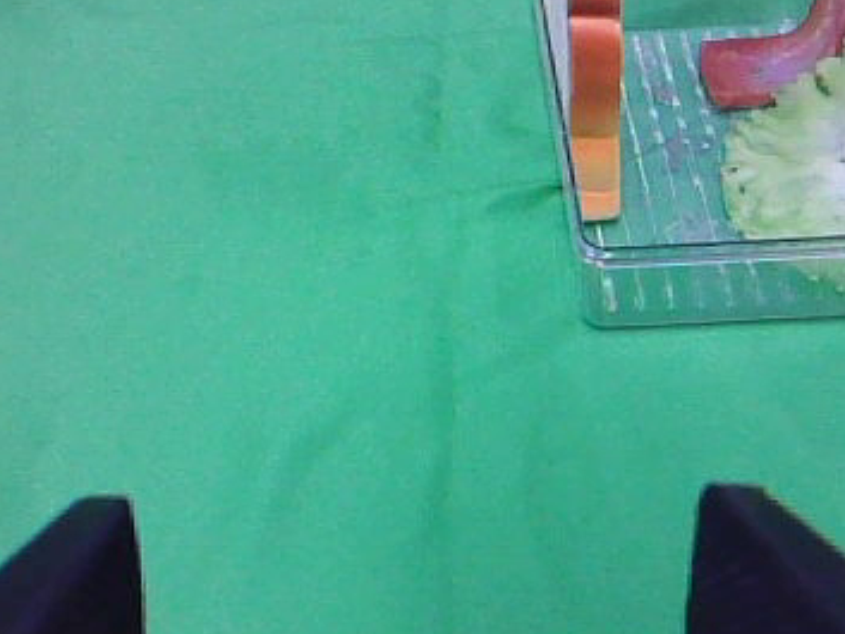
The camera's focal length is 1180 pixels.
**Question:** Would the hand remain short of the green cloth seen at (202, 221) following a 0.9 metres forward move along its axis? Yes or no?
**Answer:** no

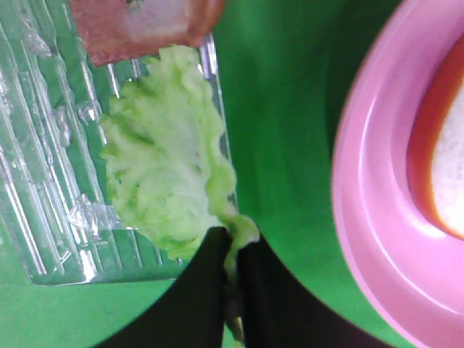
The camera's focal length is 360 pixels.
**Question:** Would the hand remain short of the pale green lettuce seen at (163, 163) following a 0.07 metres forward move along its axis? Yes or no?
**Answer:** no

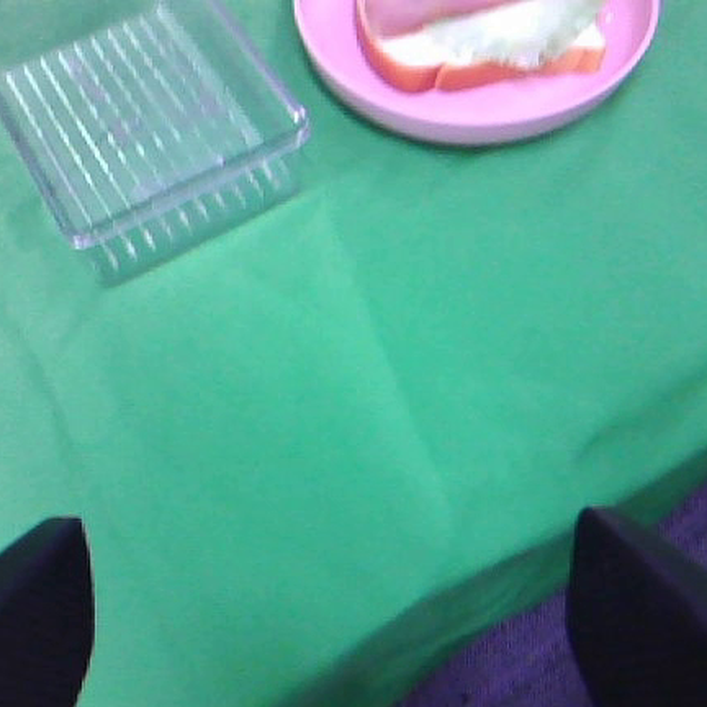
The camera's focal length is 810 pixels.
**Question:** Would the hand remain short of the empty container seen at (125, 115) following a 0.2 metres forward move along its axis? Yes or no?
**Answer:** yes

